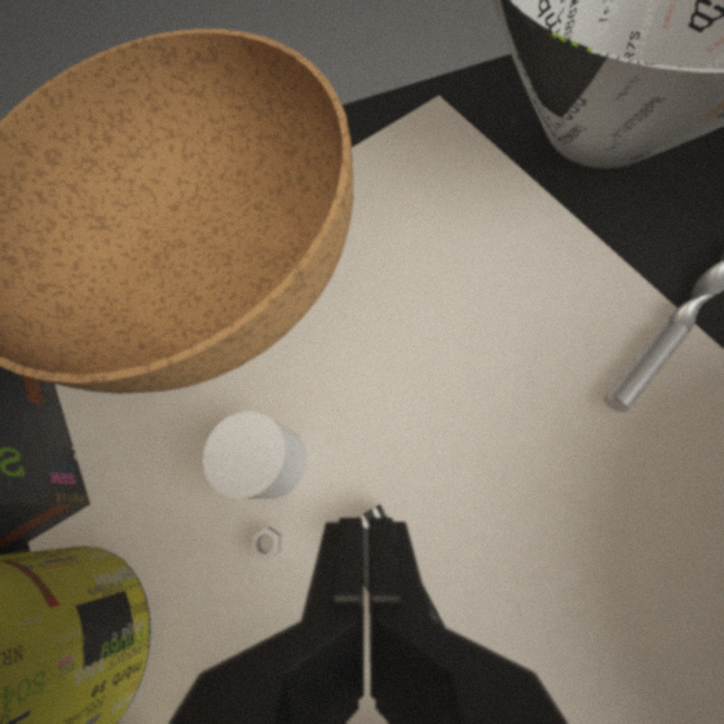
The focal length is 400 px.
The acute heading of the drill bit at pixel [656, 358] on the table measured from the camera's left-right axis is 47 deg.
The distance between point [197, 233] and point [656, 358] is 20.3 centimeters.
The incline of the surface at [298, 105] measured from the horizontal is 76 deg.
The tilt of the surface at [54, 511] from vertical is 0 deg.
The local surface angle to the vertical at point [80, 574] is 0 deg.
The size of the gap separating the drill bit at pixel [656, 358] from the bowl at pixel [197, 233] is 10.9 centimeters.
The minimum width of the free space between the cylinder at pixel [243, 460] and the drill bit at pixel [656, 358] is 11.5 centimeters.
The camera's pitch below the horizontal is 69 deg.
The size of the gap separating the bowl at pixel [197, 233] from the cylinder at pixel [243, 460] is 1.4 centimeters.
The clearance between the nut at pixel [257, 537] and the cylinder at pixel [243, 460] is 1.0 centimeters.
